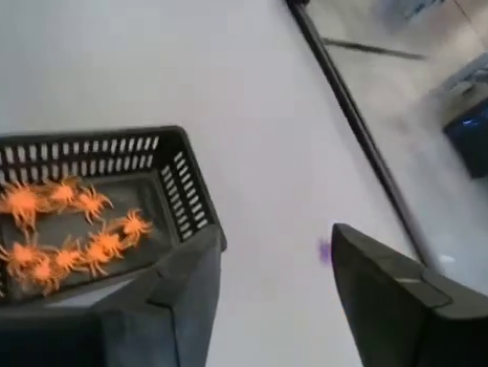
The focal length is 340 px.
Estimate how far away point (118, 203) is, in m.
0.278
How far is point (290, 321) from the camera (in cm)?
31.3
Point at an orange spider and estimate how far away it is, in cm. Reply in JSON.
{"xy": [91, 200], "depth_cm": 26.4}
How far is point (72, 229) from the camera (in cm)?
25.2
